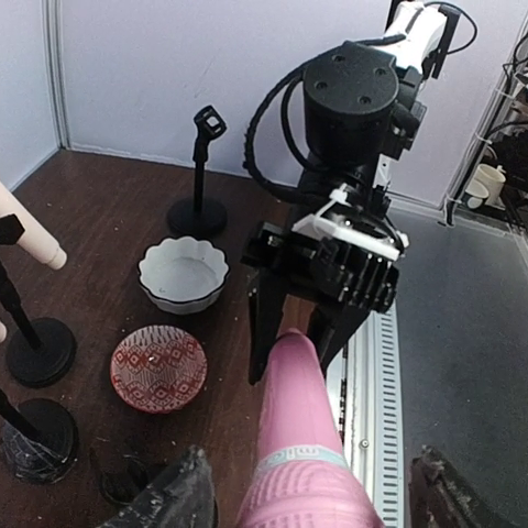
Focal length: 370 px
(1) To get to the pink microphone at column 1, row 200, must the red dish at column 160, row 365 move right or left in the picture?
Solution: left
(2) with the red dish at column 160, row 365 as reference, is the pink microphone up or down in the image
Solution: up
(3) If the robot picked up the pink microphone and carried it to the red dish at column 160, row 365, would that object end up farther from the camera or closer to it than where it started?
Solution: farther
